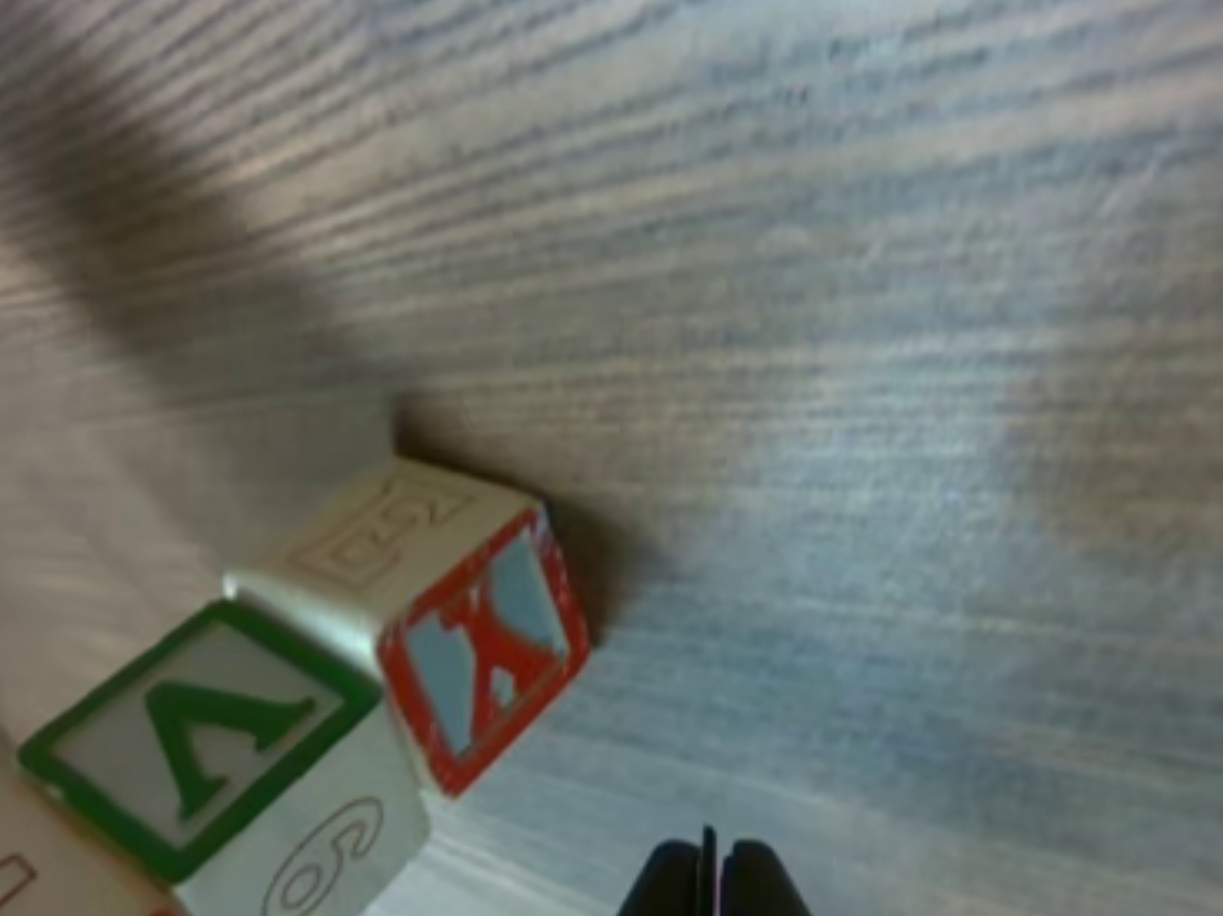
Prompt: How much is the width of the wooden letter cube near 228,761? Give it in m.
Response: 0.039m wide.

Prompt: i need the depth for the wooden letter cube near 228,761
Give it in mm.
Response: Estimated at 116mm.

